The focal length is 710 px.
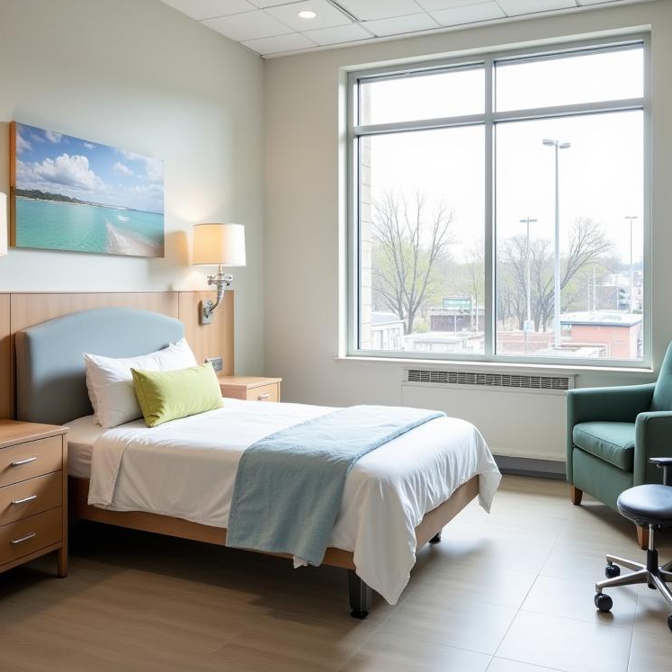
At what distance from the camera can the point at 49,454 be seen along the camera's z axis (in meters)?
3.35

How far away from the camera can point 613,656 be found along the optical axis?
261cm

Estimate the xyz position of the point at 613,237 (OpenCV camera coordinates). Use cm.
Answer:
(194, -69, 488)

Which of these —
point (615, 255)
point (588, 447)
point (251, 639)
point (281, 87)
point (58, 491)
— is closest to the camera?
point (251, 639)

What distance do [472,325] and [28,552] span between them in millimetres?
3355

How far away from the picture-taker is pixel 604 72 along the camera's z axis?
16.0 ft

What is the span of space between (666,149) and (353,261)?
2441 millimetres

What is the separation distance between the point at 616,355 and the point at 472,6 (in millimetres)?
2573

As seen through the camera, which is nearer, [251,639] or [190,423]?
[251,639]

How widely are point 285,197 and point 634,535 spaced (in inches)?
142

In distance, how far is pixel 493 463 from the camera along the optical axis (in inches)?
152

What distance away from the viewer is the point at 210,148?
5212 millimetres

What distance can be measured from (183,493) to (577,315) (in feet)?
10.1

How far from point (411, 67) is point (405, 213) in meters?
1.13

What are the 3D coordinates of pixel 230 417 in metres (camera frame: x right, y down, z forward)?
(-0.57, 0.44, 3.94)

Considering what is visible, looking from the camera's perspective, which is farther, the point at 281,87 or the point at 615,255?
the point at 281,87

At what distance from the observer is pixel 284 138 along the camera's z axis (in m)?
5.81

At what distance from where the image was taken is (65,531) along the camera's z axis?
3449 millimetres

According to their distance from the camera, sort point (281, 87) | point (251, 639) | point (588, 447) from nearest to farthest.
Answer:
point (251, 639)
point (588, 447)
point (281, 87)

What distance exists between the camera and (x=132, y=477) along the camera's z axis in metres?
3.43

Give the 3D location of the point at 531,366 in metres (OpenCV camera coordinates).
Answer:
(1.39, 0.22, 5.03)

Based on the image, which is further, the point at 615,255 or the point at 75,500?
the point at 615,255

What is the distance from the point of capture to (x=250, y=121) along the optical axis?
569 cm
